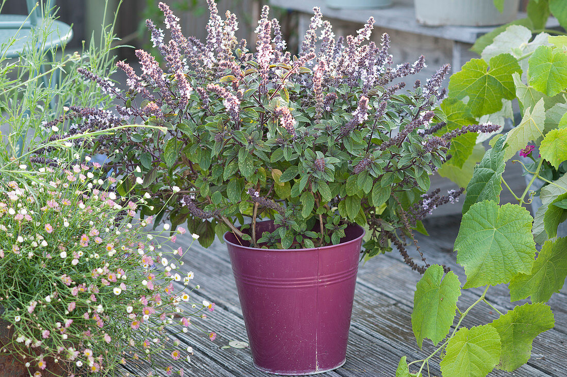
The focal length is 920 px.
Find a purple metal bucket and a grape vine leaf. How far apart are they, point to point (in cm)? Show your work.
Purple metal bucket: at (297, 302), depth ≈ 134.1 cm
Grape vine leaf: at (494, 243), depth ≈ 124.3 cm
Offset across the image ≈ 28.2 cm
Depth offset = 134.1 - 124.3 = 9.8 cm
Straight-line distance = sqrt(offset across the image^2 + depth offset^2) = sqrt(28.2^2 + 9.8^2) = 29.9 cm
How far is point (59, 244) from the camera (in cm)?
120.5
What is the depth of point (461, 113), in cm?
150.0
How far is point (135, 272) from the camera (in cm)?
125.4
